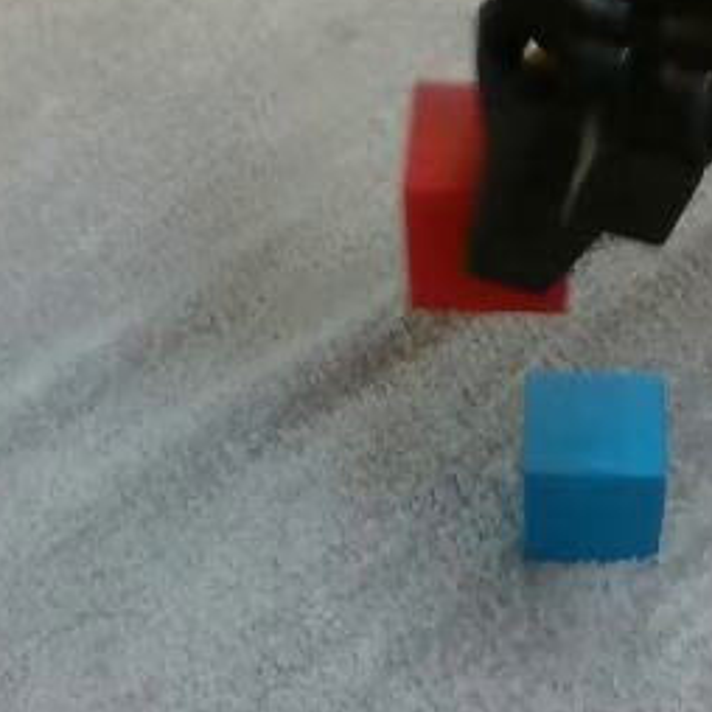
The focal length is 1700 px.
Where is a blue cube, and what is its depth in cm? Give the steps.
Position in the image: (598, 427)
Endpoints: (594, 374), (594, 562)
Size in the image = 562 - 374 = 188 px
True size ≈ 5.2 cm
Distance from the camera = focal length * true size / size in the image = 1700 * 5.2 / 188 = 47.0 cm
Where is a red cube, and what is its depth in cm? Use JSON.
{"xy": [441, 186], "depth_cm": 39.2}
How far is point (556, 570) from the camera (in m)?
0.471
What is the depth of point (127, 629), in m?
0.463
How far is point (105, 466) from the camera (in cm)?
49.6
